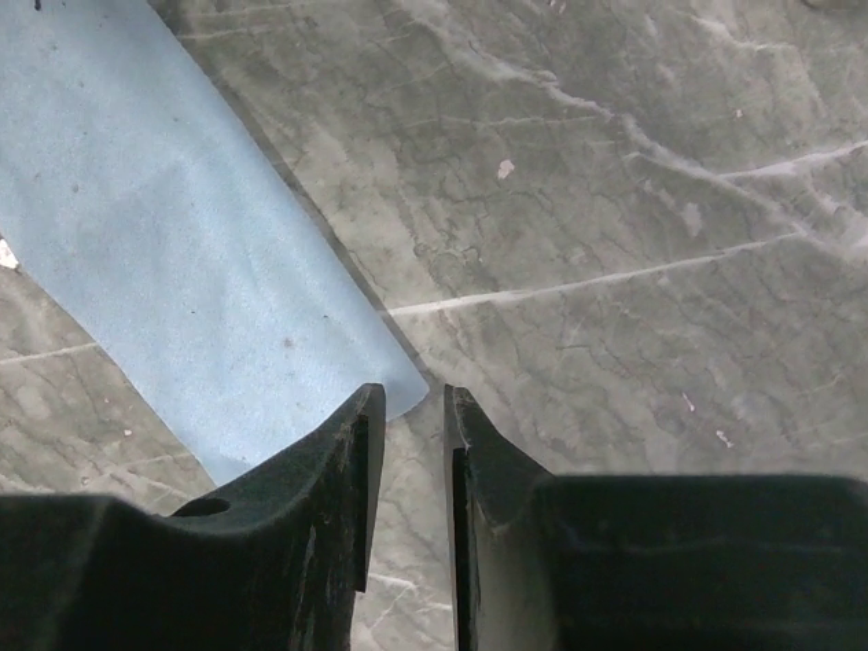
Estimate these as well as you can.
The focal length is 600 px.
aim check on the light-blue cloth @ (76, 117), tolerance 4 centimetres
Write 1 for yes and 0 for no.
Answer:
0
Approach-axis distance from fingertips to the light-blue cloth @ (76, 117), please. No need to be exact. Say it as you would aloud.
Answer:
Five centimetres
